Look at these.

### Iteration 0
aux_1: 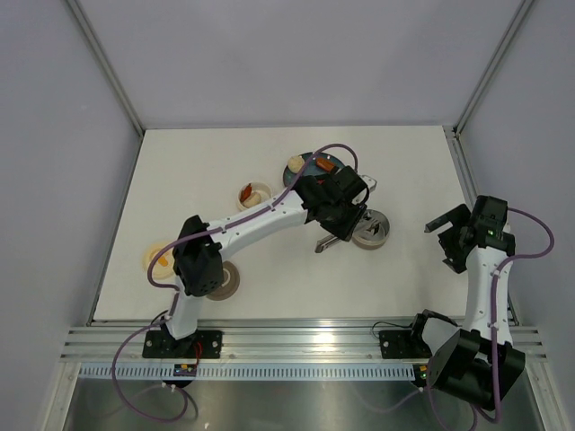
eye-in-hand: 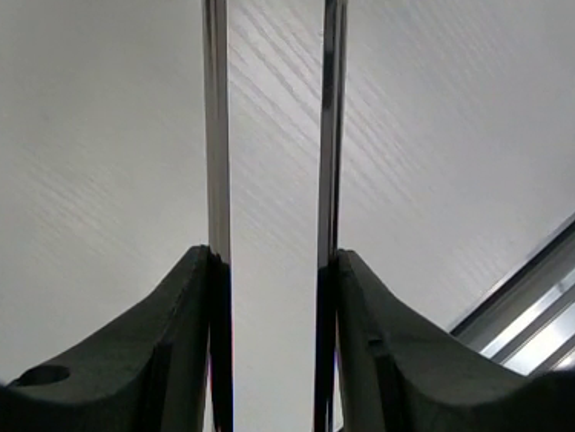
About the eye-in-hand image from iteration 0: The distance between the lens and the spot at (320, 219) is 0.294 m.

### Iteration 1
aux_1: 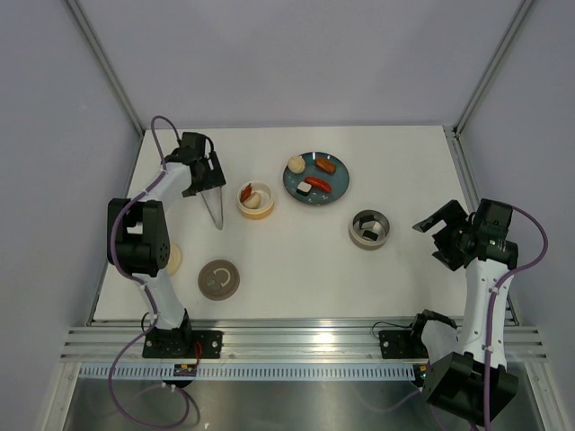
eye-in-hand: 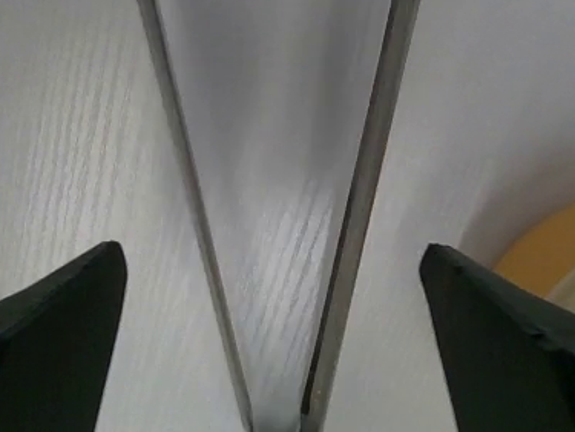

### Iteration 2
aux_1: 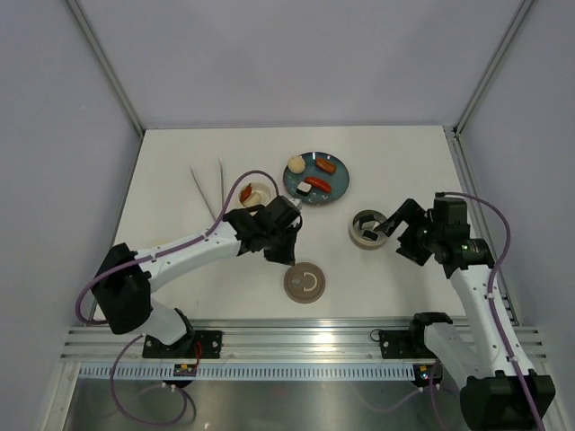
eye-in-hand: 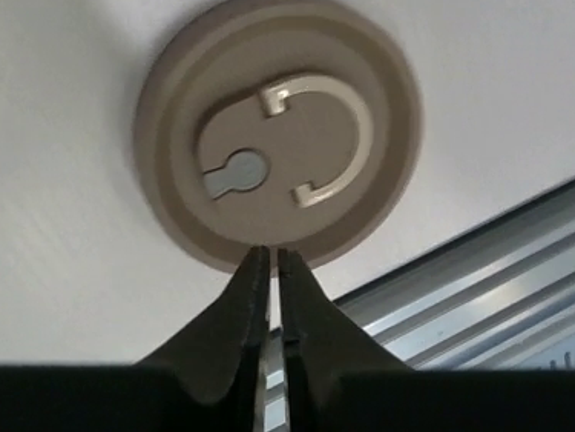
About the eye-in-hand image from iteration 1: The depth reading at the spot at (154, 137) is 0.201 m.
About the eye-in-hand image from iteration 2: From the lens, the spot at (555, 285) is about 0.355 m away.
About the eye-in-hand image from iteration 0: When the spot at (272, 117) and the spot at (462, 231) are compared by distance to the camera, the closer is the spot at (272, 117).
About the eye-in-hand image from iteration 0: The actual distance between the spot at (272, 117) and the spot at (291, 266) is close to 0.079 m.
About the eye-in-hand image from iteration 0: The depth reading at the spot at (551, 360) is 0.365 m.
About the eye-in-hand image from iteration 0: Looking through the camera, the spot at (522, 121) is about 0.303 m away.
